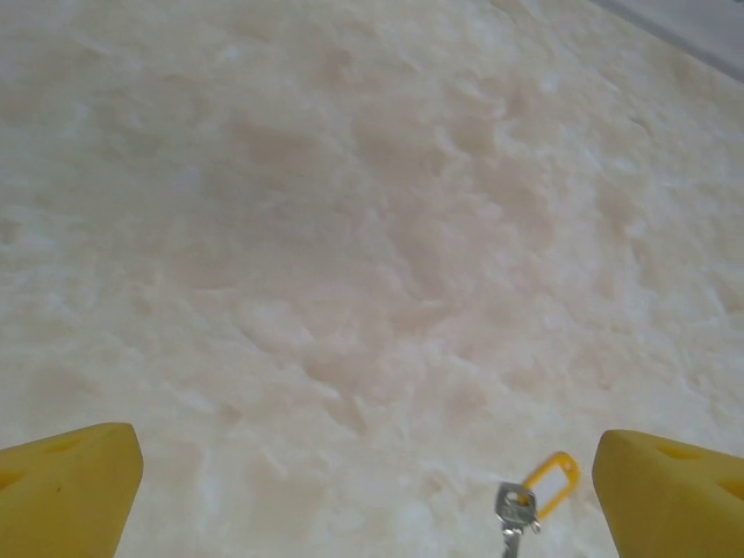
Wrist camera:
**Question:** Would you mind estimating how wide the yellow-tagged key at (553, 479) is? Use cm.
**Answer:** 2.5 cm

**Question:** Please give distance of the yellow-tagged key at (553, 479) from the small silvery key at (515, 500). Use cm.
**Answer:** 3.1 cm

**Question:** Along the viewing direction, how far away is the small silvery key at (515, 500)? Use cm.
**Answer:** 27.4 cm

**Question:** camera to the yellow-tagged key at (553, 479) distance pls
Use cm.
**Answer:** 28.5 cm

